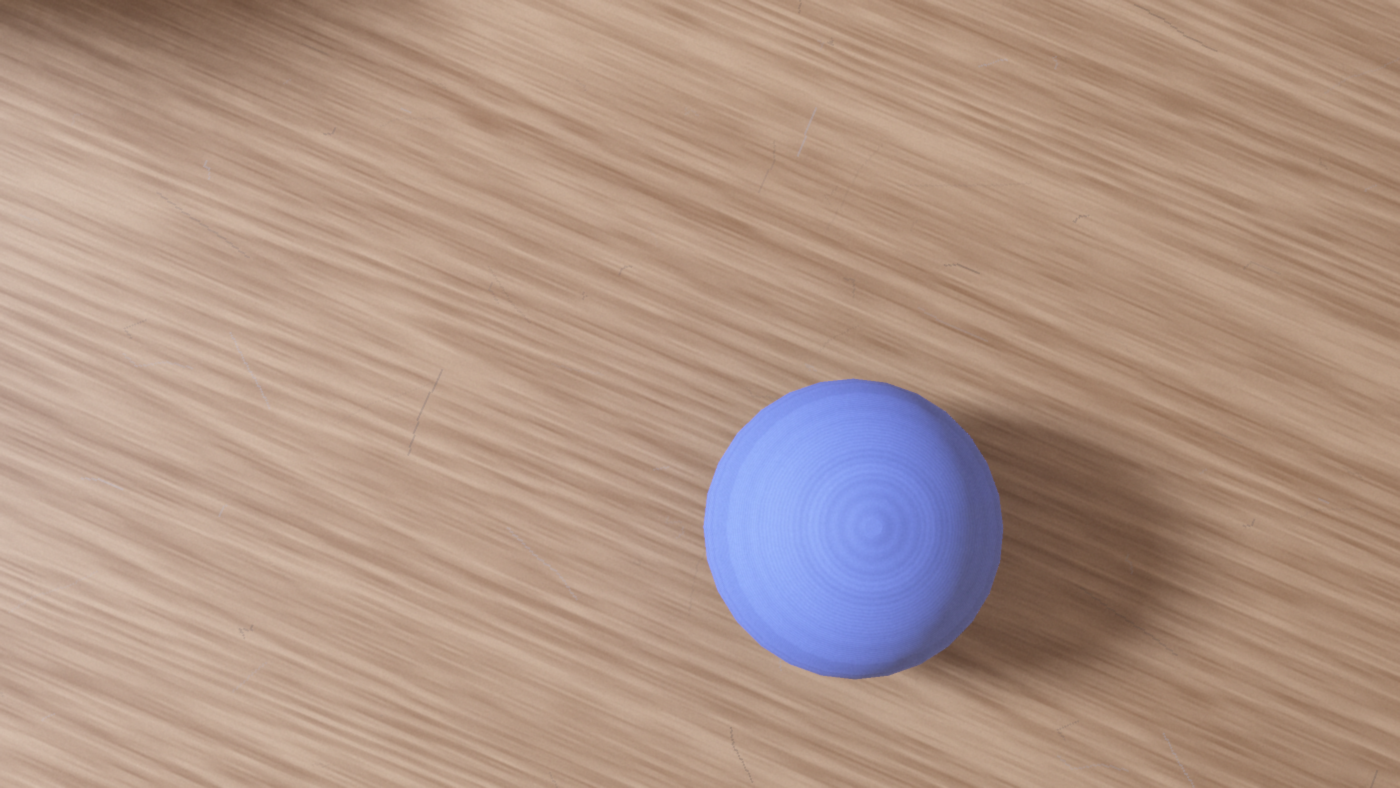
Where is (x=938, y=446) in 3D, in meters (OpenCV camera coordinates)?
(0.037, 0.008, 0.214)

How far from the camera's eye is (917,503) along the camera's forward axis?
0.208 metres

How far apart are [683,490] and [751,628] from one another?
0.040 metres

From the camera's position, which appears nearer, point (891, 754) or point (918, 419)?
point (918, 419)

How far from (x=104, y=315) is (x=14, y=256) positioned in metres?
0.020

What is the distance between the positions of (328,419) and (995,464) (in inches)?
4.87

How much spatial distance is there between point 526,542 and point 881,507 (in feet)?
0.250

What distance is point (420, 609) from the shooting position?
0.828ft

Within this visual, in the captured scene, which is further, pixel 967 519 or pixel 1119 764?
pixel 1119 764

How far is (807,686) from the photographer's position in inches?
9.94

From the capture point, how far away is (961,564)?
21.1cm

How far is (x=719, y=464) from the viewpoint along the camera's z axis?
0.228 metres

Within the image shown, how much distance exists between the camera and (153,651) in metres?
0.251

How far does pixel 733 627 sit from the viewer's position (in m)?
0.253

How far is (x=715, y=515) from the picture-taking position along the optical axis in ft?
0.728

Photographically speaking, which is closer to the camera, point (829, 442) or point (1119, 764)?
point (829, 442)

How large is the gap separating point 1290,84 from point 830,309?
3.90 inches

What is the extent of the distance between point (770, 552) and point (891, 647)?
0.079ft

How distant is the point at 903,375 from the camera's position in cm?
25.9

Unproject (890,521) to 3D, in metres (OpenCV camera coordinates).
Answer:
(0.028, 0.019, 0.207)

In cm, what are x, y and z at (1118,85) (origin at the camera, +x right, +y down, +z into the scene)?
(8.0, -5.9, 26.5)
